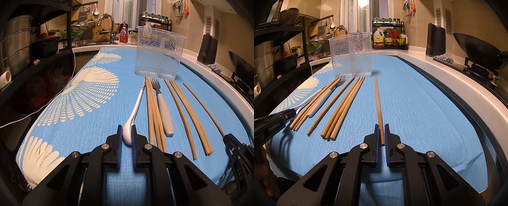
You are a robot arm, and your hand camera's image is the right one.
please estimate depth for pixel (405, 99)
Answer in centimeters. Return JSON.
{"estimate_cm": 19.9}

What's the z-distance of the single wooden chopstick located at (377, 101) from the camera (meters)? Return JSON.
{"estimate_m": 0.193}

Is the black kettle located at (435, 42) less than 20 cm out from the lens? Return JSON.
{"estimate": false}

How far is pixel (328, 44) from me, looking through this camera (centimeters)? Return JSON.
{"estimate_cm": 102.2}

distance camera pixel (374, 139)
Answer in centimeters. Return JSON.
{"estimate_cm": 9.3}

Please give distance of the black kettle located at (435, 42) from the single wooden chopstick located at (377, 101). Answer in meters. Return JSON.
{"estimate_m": 0.607}

